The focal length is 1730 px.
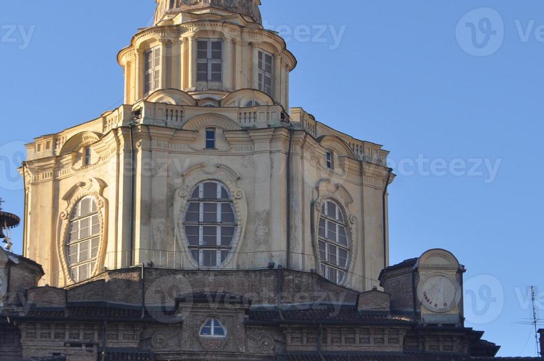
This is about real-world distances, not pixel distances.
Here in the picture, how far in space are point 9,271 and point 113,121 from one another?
32.3 ft

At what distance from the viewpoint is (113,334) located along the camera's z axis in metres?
68.1

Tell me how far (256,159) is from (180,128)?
3.65 m

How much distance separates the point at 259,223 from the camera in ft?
247

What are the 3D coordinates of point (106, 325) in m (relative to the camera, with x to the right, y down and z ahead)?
(-6.53, 5.71, 68.05)

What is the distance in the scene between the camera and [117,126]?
76.8 metres

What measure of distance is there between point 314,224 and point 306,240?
1.03 m

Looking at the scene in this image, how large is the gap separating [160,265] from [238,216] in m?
4.23

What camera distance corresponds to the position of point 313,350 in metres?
68.2

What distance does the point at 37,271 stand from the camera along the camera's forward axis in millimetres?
73125

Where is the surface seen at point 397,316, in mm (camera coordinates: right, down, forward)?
(5115, 5585, 71213)

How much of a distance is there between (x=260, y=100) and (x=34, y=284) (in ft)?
45.3

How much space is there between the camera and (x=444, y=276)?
72288mm

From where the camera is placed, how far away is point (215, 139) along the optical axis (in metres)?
76.8

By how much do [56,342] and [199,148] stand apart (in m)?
12.9

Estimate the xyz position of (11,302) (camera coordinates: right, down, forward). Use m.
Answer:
(-10.67, 5.02, 70.72)

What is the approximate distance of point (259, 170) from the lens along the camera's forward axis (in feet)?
249

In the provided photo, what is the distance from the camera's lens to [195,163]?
7624 cm
